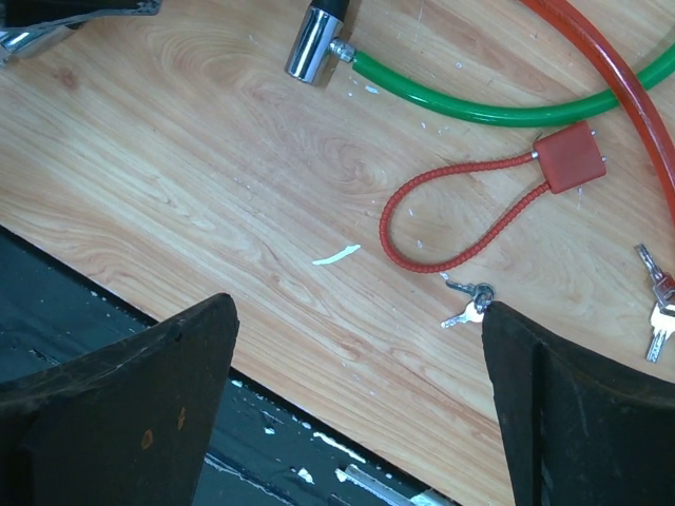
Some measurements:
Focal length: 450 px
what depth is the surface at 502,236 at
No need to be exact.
28cm.

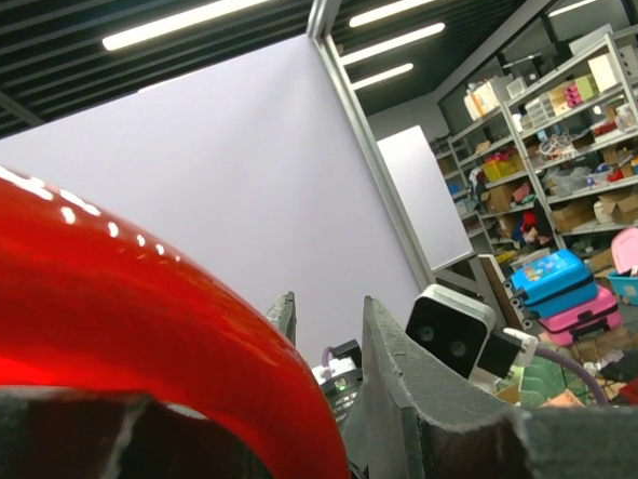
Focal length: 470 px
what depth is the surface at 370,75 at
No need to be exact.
482cm.

